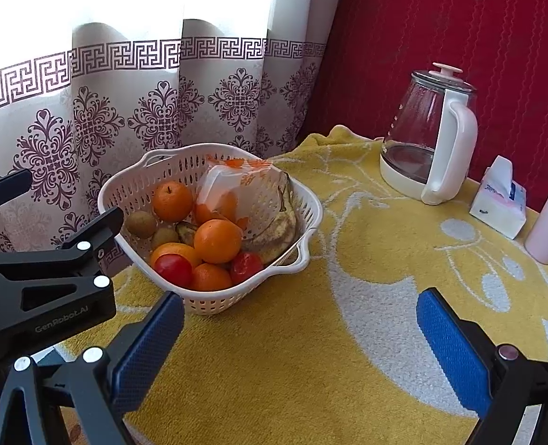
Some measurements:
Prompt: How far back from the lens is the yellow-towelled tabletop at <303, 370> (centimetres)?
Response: About 19.6 cm.

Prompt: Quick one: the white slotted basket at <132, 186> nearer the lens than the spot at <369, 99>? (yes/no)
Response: yes

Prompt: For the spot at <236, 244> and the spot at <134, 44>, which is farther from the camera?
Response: The spot at <134, 44> is the farther one.

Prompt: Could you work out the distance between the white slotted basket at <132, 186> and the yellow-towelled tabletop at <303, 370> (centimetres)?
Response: Approximately 21.8 cm.

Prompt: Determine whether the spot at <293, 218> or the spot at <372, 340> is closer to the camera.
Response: The spot at <372, 340> is in front.

